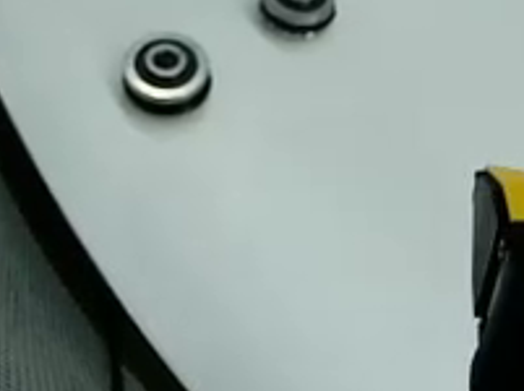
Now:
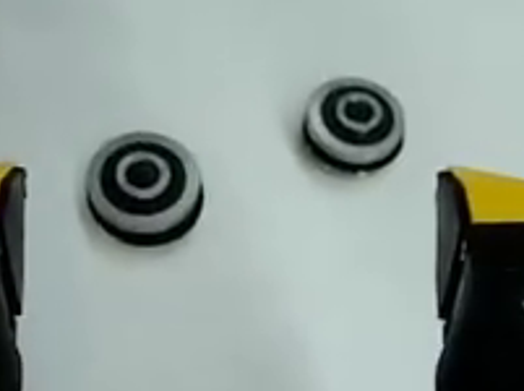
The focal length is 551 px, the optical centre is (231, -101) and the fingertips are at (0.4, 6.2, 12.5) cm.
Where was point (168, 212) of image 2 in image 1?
[189, 84]
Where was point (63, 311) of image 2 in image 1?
[121, 188]
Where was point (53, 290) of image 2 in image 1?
[110, 171]
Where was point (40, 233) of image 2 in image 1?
[93, 127]
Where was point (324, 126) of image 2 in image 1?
[277, 2]
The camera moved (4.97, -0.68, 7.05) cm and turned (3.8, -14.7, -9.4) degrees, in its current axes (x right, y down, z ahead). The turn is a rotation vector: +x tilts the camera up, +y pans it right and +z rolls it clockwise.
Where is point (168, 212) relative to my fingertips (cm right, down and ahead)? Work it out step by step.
Same point in image 1: (189, 84)
Lens distortion: large, but it has little effect on this depth
Corrected for the turn = (189, 84) rotated by (-3.8, 14.7, 9.4) degrees = (298, 129)
Shift in x = 298 − 168 = 130 px
Pixels from centre = 298 − 231 = 67 px
Depth = (focal length × move right − pixels from centre × move ahead) ÷ shift = (551 × 4.97 − 67 × 7.05) ÷ 130 = (2738.47 − 472.35) ÷ 130 = 2266.12 ÷ 130 = 17.4 cm
Right of the camera ≈ -2.3 cm
Down from the camera ≈ 11.2 cm
Offset = (right, down, depth) − fingertips = (-2.3, 11.2, 17.4) − (0.4, 6.2, 12.5) = (-2.7, 5.0, 4.9) cm
Between the fingers? no
